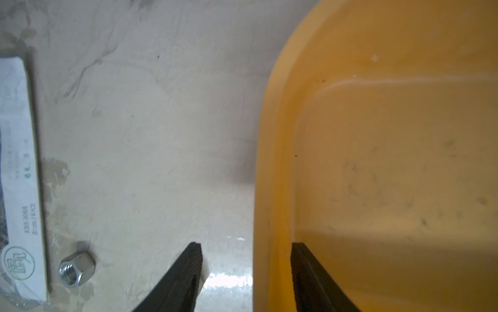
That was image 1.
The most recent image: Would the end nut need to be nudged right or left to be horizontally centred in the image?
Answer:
Right
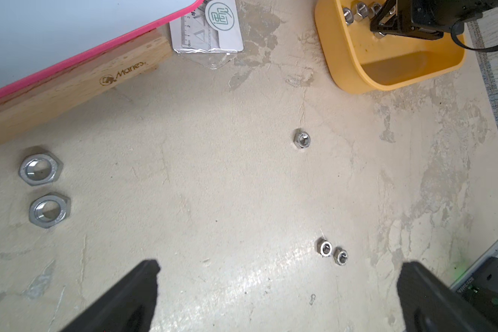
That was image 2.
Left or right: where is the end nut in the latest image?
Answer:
Left
